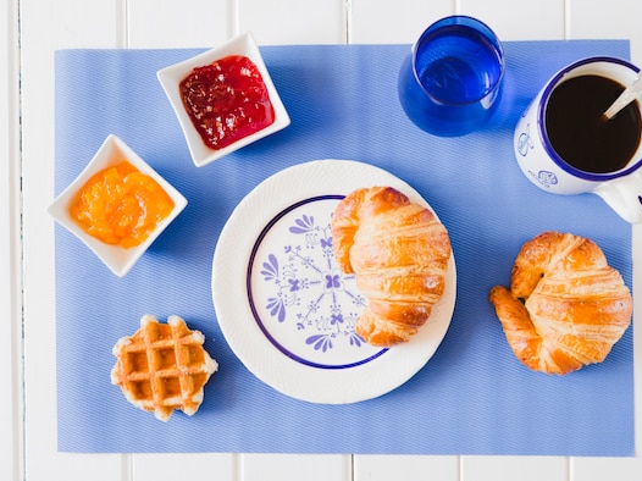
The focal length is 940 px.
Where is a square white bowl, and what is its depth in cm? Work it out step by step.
Position in the image: (93, 167)
Opposite edges: (112, 134), (116, 275)
Size in the image = √((116 - 112)² + (275 - 134)²) = 141 px
Actual size ≈ 10.3 cm
Depth = focal length × actual size / size in the image = 940 × 10.3 / 141 = 68.7 cm
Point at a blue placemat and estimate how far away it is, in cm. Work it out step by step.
Position in the image: (328, 128)
Opposite edges: (60, 231), (631, 329)
Size in the image = √((631 - 60)² + (329 - 231)²) = 579 px
Actual size ≈ 44.8 cm
Depth = focal length × actual size / size in the image = 940 × 44.8 / 579 = 72.7 cm
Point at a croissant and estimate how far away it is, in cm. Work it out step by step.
Position in the image: (391, 260)
Opposite edges: (375, 187), (407, 341)
Size in the image = √((407 - 375)² + (341 - 187)²) = 157 px
Actual size ≈ 11.0 cm
Depth = focal length × actual size / size in the image = 940 × 11.0 / 157 = 65.9 cm
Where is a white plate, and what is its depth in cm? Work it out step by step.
Position in the image: (309, 289)
Opposite edges: (263, 182), (355, 399)
Size in the image = √((355 - 263)² + (399 - 182)²) = 236 px
Actual size ≈ 17.9 cm
Depth = focal length × actual size / size in the image = 940 × 17.9 / 236 = 71.3 cm
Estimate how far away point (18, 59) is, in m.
0.74
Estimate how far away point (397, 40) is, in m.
0.73
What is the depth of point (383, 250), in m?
0.65
